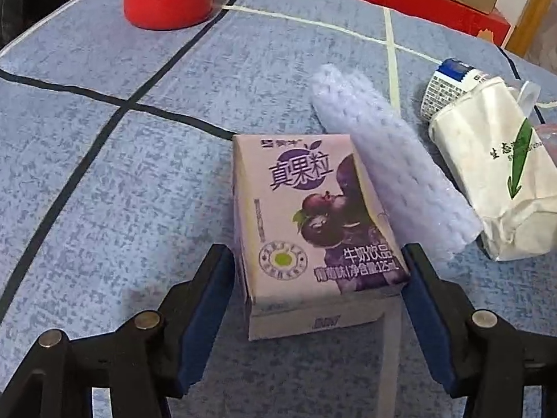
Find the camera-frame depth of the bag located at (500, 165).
That's 15.9 cm.
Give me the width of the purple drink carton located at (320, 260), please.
Best guess: 5.1 cm.
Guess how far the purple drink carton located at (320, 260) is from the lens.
I'd say 10.3 cm.
